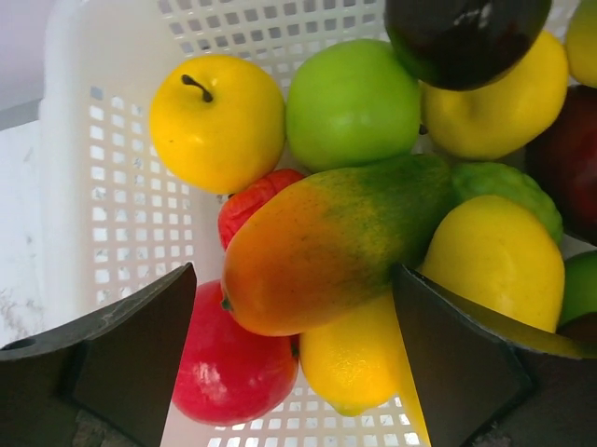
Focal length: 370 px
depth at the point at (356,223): 14.2 cm
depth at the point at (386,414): 20.5 cm
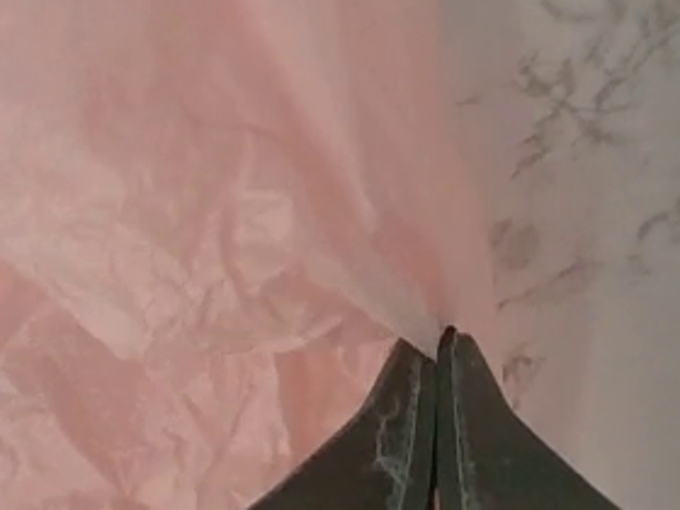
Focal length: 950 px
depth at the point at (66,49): 19.9 cm
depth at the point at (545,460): 9.3 cm
